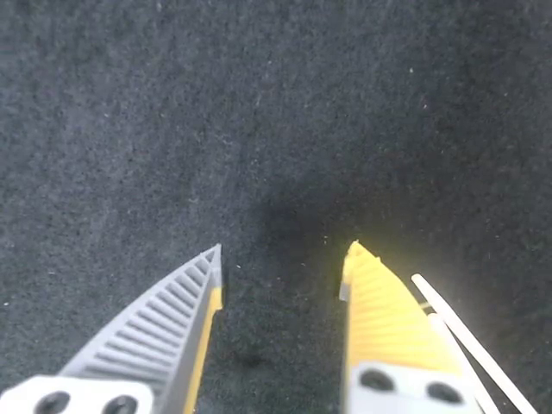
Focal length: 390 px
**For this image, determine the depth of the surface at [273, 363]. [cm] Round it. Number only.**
16

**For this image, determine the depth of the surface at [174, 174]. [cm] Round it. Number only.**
14

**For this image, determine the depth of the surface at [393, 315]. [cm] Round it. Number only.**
11

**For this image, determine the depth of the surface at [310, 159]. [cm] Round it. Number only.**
14

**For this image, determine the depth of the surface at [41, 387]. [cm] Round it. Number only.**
7

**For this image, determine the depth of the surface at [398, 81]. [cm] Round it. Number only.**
13

